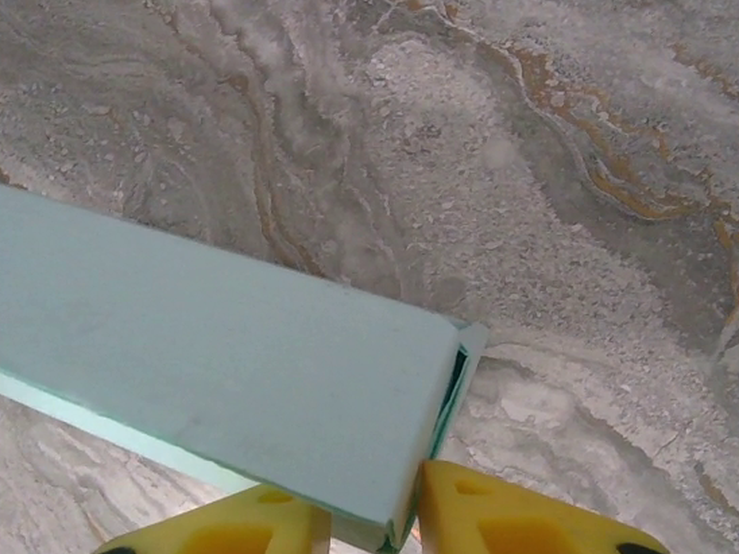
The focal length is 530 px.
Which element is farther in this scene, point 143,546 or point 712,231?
point 712,231

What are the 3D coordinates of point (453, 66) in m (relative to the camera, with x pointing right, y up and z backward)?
(0.033, 0.082, -0.206)

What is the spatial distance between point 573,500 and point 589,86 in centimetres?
14.8

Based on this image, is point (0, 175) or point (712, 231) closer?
point (712, 231)

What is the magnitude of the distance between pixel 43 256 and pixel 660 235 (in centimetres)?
18.5

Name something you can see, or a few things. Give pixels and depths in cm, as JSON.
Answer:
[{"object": "box", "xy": [181, 345], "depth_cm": 9.4}]

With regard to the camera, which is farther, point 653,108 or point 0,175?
point 0,175

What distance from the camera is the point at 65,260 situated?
109mm

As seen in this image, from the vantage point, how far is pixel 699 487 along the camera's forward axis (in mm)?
172

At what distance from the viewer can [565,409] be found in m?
0.184

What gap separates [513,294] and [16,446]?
22.6 cm

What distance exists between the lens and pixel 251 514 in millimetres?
73

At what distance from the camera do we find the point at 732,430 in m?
0.171

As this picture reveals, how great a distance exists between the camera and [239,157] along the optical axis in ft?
0.731

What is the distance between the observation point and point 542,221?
192mm

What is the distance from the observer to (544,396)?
0.609 ft

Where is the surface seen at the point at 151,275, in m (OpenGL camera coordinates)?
(-0.044, 0.000, -0.105)
